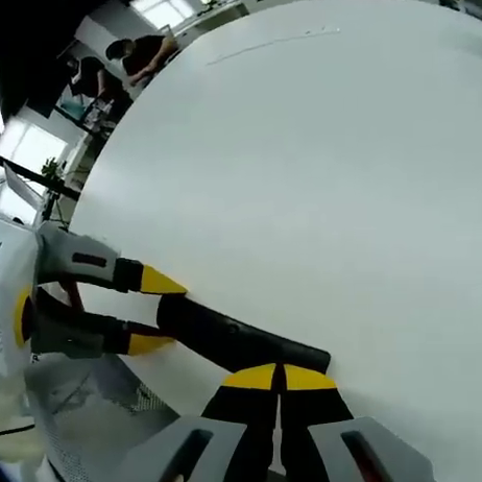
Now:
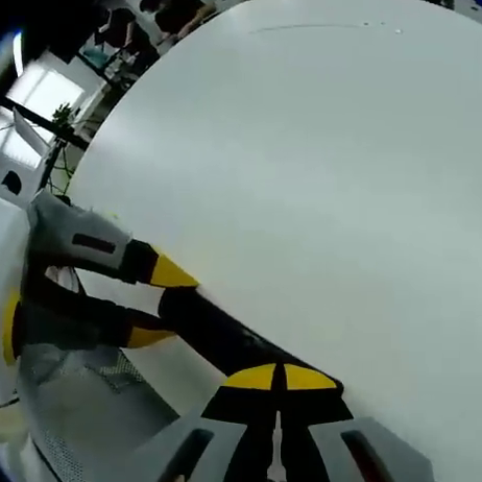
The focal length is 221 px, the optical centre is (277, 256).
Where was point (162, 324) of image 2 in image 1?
[161, 333]
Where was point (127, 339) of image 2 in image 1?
[128, 346]
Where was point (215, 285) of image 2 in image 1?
[201, 290]
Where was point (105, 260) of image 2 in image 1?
[100, 273]
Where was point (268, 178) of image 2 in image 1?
[233, 189]
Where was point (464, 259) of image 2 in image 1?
[426, 214]
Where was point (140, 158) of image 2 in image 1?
[127, 196]
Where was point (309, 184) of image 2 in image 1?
[267, 185]
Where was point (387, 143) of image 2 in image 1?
[331, 133]
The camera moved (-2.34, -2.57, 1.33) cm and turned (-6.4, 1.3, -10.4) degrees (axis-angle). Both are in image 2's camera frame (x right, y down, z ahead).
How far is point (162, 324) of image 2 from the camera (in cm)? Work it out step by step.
In image 1: (161, 333)
Lens distortion: too large to triangulate
Estimated depth ≈ 15.0 cm
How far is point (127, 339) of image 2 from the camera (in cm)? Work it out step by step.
In image 1: (128, 346)
Lens distortion: too large to triangulate
Estimated depth ≈ 12.1 cm
